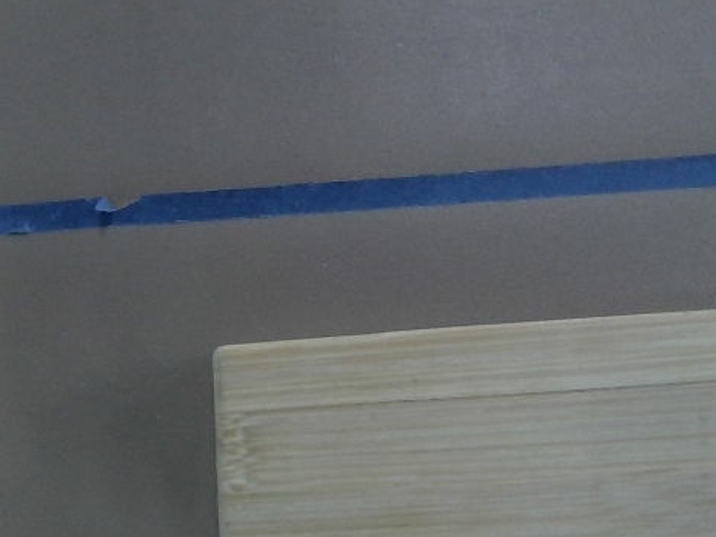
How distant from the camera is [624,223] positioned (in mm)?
221

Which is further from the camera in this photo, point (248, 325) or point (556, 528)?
point (248, 325)

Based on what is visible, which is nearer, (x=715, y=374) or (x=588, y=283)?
(x=715, y=374)

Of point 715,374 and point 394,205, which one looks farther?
point 394,205

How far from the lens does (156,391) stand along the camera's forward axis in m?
0.223

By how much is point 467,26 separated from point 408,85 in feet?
0.089

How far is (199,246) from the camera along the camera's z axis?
22.9 cm

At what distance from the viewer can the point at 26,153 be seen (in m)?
0.237

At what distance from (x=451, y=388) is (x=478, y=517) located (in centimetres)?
3.6

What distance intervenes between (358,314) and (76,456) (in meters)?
0.099

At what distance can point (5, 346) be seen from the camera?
0.228m

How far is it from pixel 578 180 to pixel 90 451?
0.575 feet

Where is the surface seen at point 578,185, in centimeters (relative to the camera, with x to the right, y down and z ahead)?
(6.9, -2.6, 22.4)

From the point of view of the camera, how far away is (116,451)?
0.725 feet

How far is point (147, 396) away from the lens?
22.3 cm

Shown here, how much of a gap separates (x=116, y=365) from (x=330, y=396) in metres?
0.072

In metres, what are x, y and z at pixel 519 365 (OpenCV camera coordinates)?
(0.046, 0.028, 0.201)

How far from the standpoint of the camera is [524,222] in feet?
0.733

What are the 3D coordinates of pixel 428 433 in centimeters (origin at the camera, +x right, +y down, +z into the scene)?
(2.0, 4.6, 19.9)

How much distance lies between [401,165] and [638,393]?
0.323ft

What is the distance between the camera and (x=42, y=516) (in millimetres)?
220
